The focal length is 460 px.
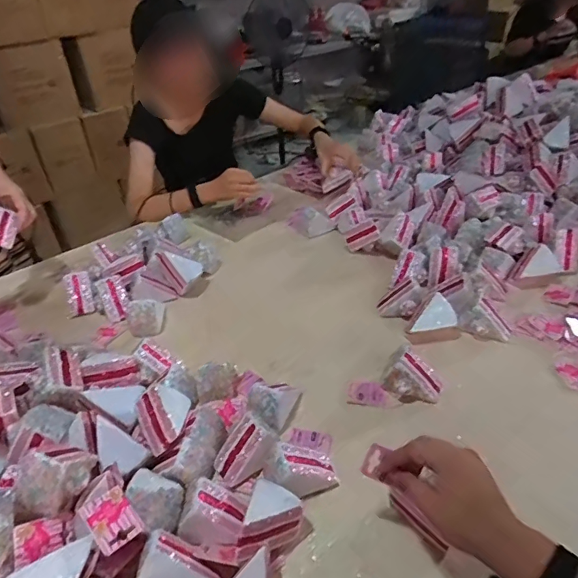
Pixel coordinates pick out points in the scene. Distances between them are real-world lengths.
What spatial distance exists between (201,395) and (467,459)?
410 millimetres

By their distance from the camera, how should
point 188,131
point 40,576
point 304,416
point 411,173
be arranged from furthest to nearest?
point 188,131
point 411,173
point 304,416
point 40,576

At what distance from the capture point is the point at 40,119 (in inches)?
77.36

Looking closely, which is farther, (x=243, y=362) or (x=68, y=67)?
(x=68, y=67)

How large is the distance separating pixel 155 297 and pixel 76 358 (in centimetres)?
25.4

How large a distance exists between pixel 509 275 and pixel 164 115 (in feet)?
3.418

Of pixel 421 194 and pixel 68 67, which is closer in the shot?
pixel 421 194

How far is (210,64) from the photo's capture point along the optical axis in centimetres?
129.9

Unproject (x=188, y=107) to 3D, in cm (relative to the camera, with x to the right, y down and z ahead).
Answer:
(-29.6, -53.4, 136.3)

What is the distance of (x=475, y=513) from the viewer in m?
0.422

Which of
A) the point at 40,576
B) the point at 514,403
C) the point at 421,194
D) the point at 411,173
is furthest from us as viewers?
the point at 411,173

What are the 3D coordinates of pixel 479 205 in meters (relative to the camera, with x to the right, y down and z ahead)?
(0.434, -0.190, 1.059)

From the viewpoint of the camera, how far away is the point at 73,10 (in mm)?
1896

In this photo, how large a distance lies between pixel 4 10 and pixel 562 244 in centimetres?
204.1

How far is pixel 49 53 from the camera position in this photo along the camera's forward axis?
6.308ft

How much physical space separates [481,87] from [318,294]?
40.84 inches

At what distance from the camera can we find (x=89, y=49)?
200.4 cm

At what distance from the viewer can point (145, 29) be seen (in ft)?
3.930

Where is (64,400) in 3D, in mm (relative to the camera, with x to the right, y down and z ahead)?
(-325, 162, 672)

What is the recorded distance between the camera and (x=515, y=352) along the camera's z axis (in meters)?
0.765

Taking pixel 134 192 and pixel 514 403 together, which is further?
pixel 134 192

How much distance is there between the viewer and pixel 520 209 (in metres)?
1.128

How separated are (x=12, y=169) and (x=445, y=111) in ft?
5.931
